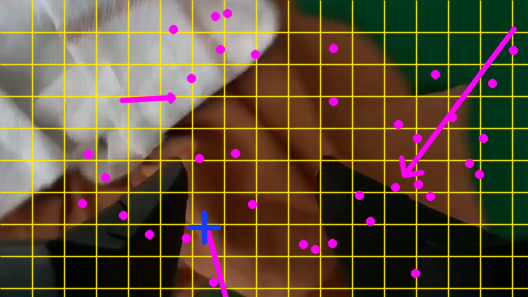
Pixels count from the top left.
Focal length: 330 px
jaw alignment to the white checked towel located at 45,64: 7 cm left; 3 cm up
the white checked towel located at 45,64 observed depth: 12 cm
